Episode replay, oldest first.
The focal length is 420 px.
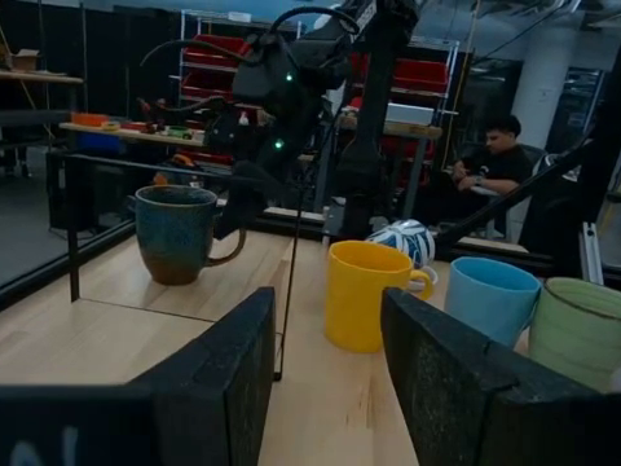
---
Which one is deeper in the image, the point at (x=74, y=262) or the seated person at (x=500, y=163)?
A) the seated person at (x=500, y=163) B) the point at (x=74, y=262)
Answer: A
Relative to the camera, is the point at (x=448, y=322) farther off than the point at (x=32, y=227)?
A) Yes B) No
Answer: B
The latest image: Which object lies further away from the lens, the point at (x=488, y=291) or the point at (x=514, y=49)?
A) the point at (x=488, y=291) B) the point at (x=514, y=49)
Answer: B
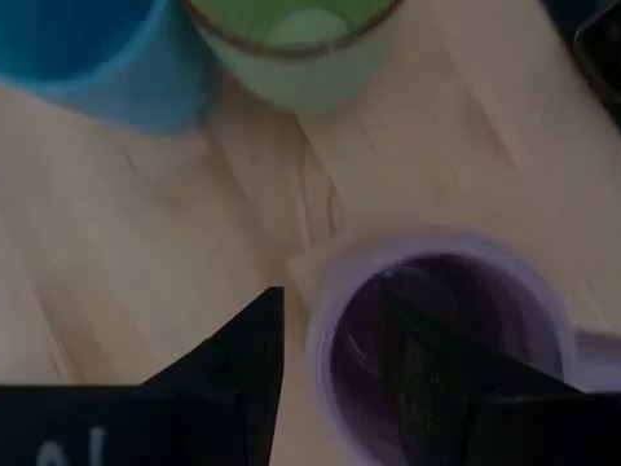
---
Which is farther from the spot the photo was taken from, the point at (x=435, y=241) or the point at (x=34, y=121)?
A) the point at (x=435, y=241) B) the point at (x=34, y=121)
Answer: B
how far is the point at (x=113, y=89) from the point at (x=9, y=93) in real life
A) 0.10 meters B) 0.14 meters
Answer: B
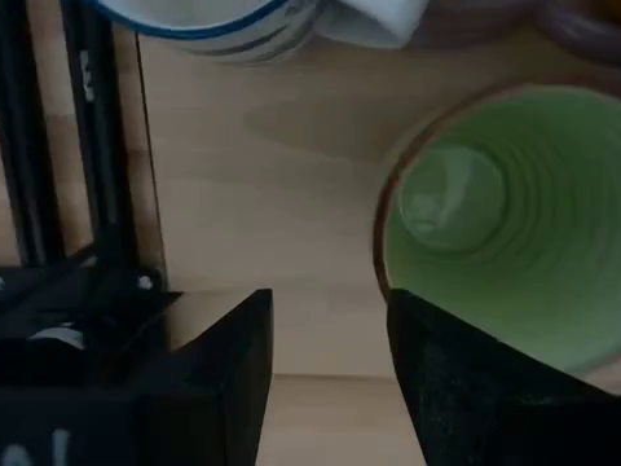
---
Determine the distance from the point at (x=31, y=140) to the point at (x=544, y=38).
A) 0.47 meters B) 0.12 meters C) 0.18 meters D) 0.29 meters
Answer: D
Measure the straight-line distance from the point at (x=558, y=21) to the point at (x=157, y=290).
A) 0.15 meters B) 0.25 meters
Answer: B
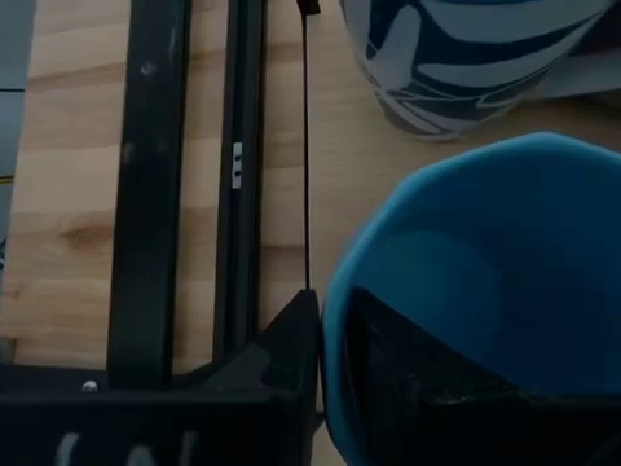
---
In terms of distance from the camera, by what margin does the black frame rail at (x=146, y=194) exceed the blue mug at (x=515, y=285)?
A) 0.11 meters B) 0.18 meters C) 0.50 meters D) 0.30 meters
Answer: A
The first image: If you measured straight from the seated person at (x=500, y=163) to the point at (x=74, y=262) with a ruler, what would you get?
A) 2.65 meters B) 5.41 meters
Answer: A
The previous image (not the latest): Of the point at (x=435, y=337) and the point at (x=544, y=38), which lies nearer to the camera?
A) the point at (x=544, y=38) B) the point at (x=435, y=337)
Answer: B
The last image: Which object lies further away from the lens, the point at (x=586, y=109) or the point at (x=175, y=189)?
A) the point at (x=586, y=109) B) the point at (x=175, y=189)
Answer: B
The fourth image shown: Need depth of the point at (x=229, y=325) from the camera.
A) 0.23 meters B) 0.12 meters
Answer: A
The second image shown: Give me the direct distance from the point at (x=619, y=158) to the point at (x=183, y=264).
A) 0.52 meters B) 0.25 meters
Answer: B
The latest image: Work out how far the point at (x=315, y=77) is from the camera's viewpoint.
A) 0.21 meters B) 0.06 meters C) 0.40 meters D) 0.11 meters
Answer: A
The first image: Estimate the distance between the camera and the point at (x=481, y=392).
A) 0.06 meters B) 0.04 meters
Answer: A
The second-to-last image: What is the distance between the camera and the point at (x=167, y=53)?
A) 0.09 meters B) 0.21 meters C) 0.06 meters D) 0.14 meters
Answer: B
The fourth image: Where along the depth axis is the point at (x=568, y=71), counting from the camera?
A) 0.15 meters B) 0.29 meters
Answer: A
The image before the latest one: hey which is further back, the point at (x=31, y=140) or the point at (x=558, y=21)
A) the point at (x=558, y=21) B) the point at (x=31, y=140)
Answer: B
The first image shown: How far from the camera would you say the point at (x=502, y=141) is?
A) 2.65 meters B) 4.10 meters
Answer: A
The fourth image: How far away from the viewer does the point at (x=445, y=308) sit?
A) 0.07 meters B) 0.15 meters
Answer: B
